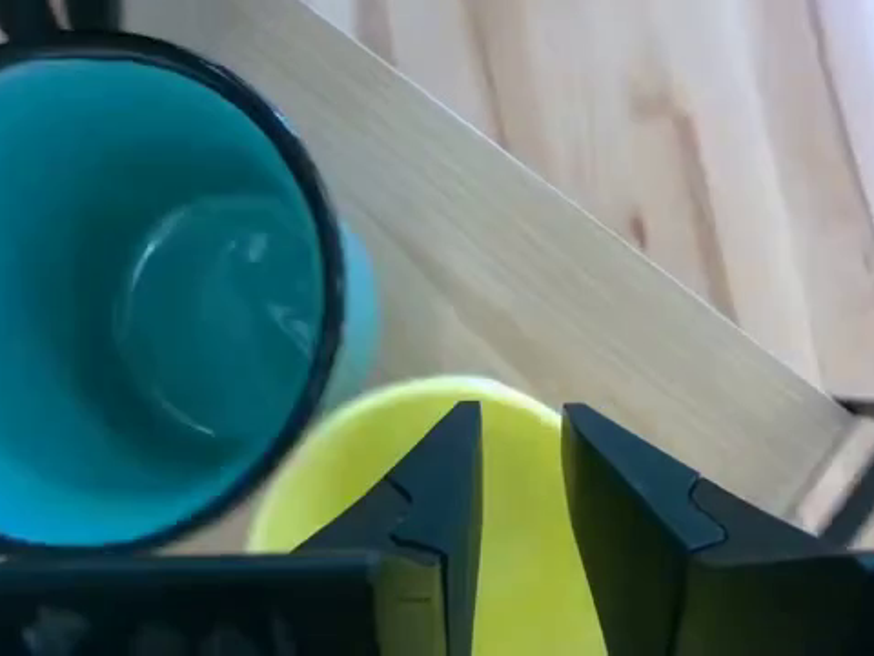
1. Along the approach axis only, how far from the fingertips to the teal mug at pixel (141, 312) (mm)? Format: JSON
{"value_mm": 95}
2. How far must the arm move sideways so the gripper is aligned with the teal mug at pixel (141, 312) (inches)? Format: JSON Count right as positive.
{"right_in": -5.0}
